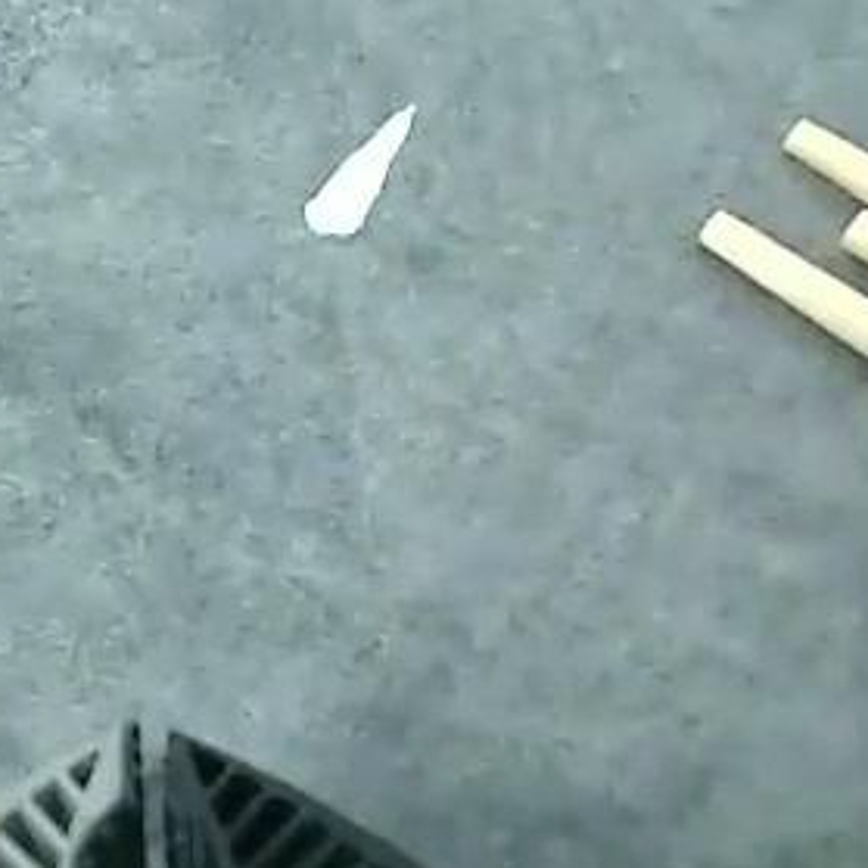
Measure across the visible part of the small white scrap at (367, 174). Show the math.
Physical size ≈ 2.0 cm
Opposite edges: (314, 236), (412, 123)
Apparent size = √((412 − 314)² + (236 − 123)²) = 150 px
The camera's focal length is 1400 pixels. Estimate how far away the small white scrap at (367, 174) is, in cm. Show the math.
Depth = focal length × physical size ÷ apparent size = 1400 × 2.0 ÷ 150 = 18.7 cm
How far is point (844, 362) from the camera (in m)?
0.171
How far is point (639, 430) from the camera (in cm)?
17.0
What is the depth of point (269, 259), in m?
0.180
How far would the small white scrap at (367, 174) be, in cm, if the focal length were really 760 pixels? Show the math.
Depth = focal length × physical size ÷ apparent size = 760 × 2.0 ÷ 150 = 10.1 cm
